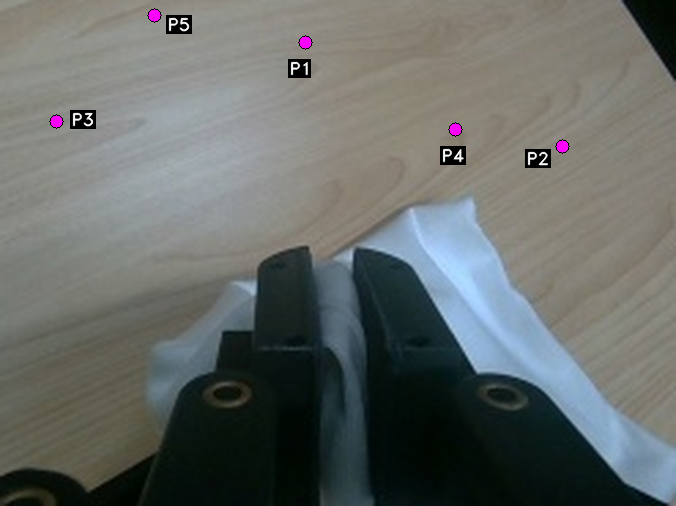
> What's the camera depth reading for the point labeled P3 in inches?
9.0
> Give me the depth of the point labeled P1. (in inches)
12.0
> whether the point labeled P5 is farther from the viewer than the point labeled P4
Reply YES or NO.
NO
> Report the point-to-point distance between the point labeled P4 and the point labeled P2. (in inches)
3.2
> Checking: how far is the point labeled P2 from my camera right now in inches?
14.7
